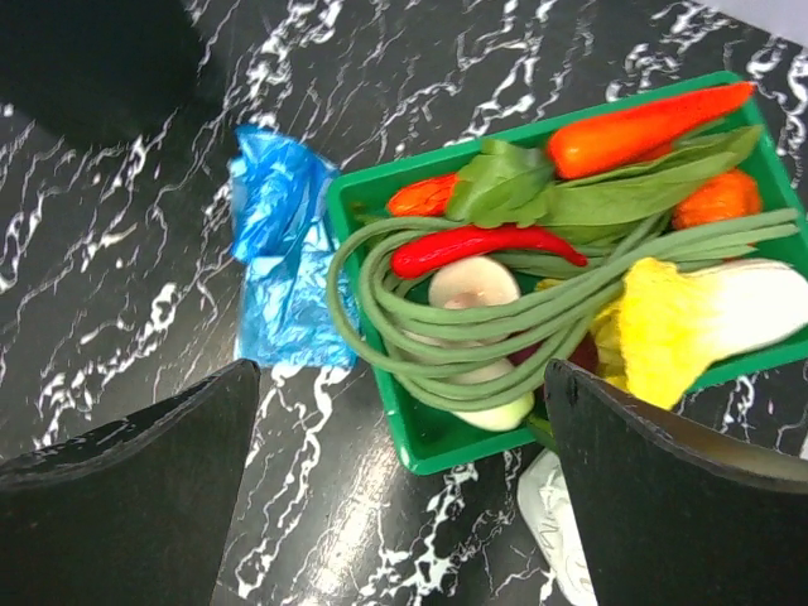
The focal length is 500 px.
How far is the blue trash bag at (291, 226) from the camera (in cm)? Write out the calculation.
True size ~ 20.2 cm
Edge pixels: (288, 137), (296, 365)
Apparent size = sqrt((296 - 288)**2 + (365 - 137)**2) = 228 px
Distance from the camera = focal length * true size / apparent size = 500 * 20.2 / 228 = 44.3 cm
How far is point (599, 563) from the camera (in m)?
0.110
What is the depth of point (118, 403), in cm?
44.2
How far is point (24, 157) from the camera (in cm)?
48.4
